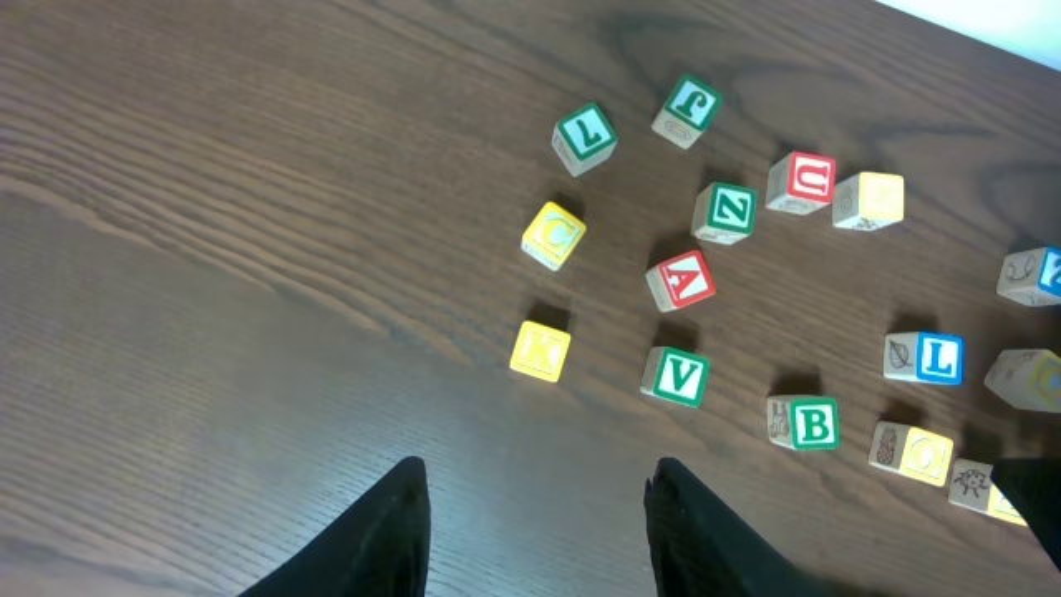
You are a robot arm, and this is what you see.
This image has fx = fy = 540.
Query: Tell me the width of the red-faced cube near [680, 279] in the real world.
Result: 3.8 cm
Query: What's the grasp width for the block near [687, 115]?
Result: 3.1 cm
